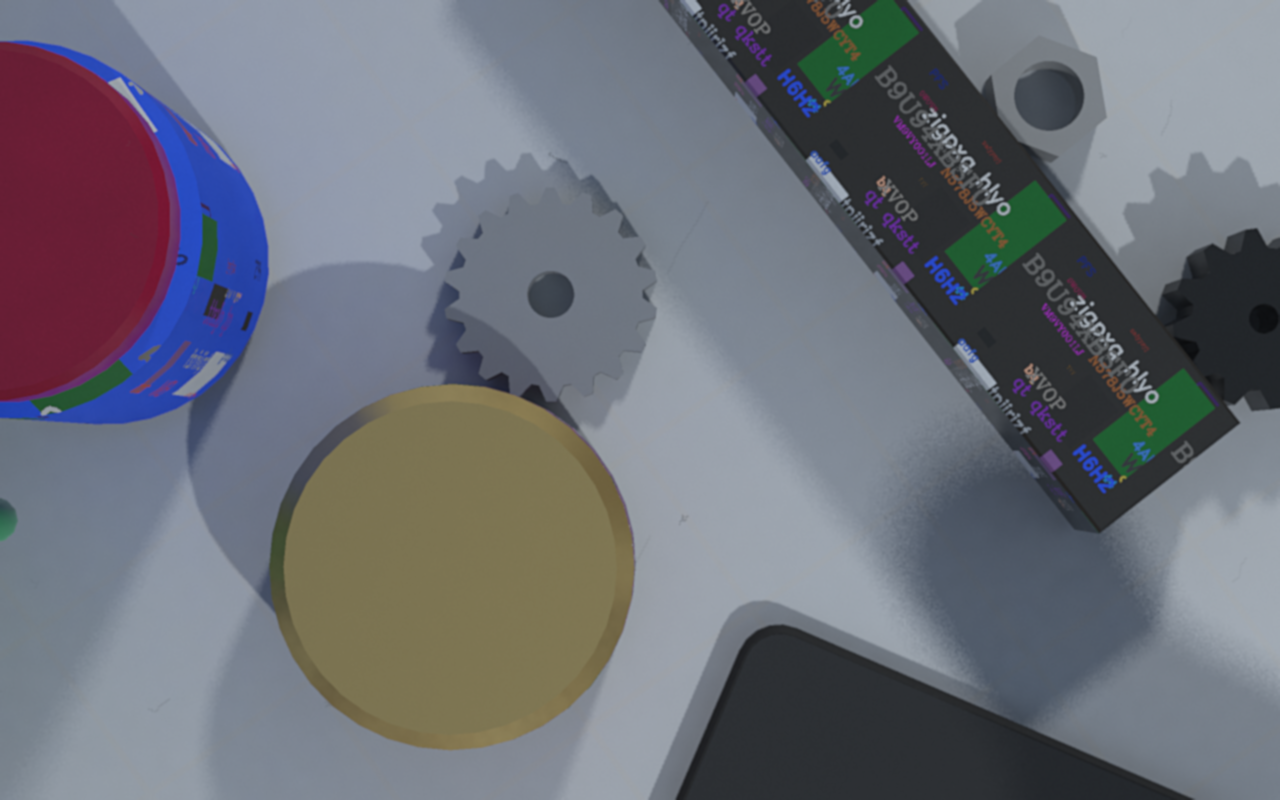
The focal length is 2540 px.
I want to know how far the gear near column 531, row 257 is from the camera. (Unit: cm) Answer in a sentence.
The gear near column 531, row 257 sits about 61.4 cm away.
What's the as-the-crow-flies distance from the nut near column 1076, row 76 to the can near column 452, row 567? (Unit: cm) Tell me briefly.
~19.0 cm
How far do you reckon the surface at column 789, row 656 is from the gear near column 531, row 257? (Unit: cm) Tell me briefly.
Straight line: 11.5 cm.
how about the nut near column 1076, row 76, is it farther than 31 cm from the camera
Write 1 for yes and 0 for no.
1
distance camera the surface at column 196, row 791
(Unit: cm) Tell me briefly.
62.1 cm or so.
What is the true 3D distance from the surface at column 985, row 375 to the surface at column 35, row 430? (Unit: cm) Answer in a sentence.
My estimate is 23.1 cm.
